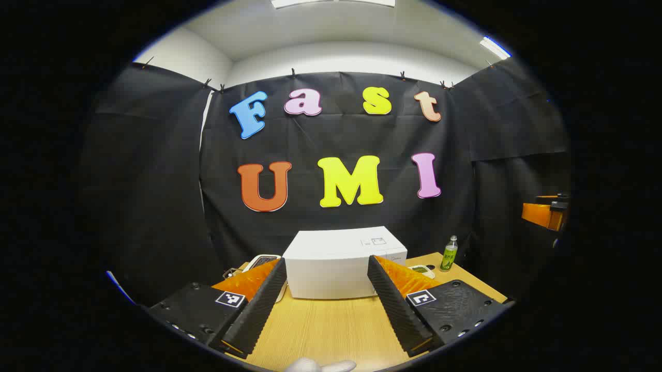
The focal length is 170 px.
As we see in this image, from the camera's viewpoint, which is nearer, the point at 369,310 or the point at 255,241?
the point at 369,310

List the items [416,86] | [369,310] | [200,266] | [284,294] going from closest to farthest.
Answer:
[369,310] < [284,294] < [200,266] < [416,86]

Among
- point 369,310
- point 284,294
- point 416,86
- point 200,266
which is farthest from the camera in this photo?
point 416,86

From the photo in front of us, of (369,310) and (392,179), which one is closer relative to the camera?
(369,310)

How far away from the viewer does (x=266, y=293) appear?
0.276 ft

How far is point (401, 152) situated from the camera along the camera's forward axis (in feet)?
2.811

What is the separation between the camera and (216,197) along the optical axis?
0.769 m

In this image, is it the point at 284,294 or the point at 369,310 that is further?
the point at 284,294

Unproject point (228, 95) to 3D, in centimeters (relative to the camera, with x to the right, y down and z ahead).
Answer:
(-69.7, -73.1, 80.0)

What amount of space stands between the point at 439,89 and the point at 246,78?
138.8 centimetres

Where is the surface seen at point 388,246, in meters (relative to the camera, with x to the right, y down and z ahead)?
(0.192, 0.212, 0.484)

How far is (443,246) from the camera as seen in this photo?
0.802 meters

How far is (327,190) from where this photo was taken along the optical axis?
2.769 feet

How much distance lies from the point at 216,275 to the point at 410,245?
3.908 ft

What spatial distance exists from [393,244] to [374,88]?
1.015 m

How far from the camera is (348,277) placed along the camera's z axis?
0.454 metres

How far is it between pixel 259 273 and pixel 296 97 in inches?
40.09

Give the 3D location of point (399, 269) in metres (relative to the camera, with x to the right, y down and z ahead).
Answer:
(0.056, 0.074, 0.110)

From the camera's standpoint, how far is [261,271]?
0.365 ft

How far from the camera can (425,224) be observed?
0.832m

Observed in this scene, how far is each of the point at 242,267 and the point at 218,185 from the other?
1.743ft

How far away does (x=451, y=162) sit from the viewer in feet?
2.636

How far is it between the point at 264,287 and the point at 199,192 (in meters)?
0.935
